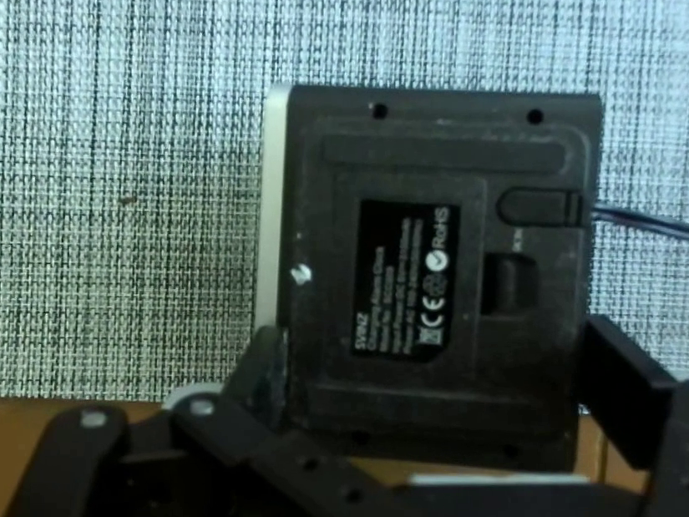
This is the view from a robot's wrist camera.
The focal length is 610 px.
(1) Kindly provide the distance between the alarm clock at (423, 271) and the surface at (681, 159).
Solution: 5.0 inches
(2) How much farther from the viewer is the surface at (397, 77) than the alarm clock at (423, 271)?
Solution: 2.3 inches
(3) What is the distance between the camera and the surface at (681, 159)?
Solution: 8.7 inches
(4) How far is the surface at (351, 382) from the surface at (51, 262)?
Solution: 4.6 inches
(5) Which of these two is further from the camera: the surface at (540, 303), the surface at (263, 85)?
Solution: the surface at (263, 85)
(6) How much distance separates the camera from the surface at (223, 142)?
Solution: 8.1 inches
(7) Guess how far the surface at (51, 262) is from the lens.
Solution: 8.0 inches
